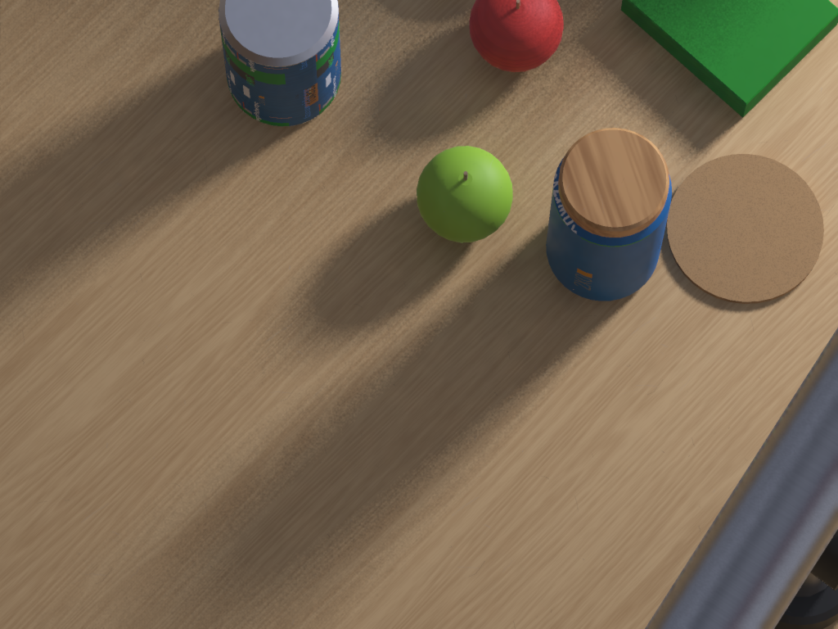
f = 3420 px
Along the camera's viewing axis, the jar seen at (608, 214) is 2.04 metres out.
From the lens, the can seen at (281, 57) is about 2.10 metres away.
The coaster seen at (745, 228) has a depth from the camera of 2.18 metres.
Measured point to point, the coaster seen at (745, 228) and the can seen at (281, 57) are 0.32 metres apart.
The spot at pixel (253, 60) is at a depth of 2.10 metres.
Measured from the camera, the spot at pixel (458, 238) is 2.15 metres away.
